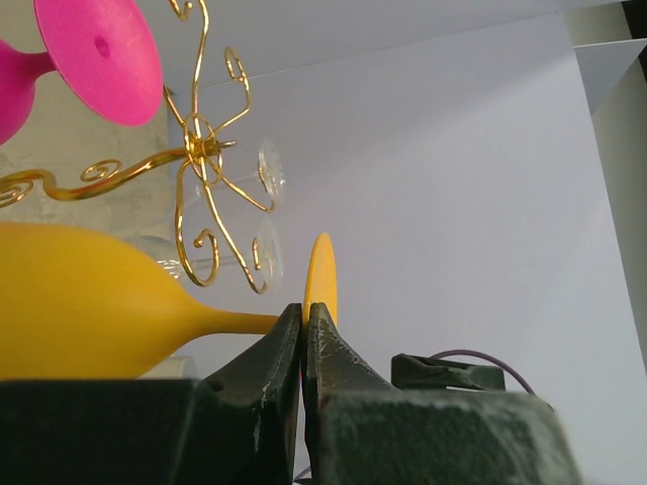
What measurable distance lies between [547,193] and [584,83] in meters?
0.554

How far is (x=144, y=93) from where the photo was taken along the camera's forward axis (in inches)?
8.21

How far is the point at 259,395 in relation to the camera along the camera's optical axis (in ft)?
0.215

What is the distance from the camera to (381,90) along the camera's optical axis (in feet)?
2.925

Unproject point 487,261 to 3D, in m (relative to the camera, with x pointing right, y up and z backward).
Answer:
(0.330, -0.032, -0.814)

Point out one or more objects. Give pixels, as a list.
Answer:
- yellow wine glass (71, 303)

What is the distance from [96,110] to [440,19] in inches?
33.82

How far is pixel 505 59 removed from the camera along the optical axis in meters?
0.856

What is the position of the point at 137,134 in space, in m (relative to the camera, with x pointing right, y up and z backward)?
(-0.380, 0.222, -0.779)

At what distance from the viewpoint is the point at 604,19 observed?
83.43 inches

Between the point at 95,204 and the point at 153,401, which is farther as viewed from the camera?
the point at 95,204

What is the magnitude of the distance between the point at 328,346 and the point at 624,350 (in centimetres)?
89.3

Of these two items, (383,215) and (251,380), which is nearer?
(251,380)

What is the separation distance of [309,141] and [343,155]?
8.4 cm

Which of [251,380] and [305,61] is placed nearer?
[251,380]

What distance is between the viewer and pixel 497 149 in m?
0.836

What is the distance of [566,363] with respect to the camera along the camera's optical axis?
770 mm

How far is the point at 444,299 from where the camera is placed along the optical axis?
816mm
